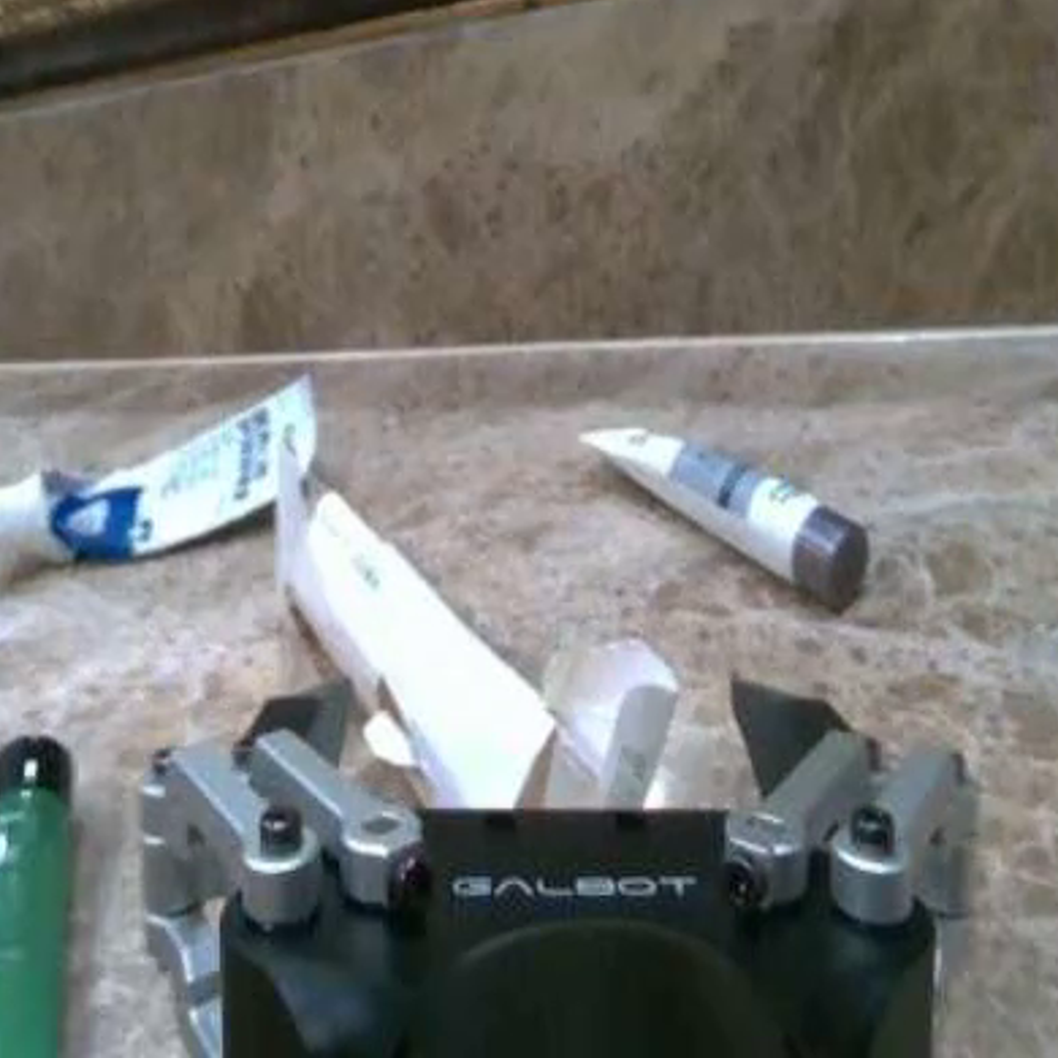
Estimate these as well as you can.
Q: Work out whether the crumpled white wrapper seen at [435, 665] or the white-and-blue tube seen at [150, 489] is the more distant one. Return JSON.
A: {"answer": "white-and-blue tube"}
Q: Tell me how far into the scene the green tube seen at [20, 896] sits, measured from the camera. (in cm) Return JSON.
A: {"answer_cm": 23.2}
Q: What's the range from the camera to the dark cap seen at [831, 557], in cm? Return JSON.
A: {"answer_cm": 27.1}
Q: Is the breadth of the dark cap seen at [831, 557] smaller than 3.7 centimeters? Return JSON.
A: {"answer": true}
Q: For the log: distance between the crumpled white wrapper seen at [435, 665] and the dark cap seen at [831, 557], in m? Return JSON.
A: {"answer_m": 0.125}
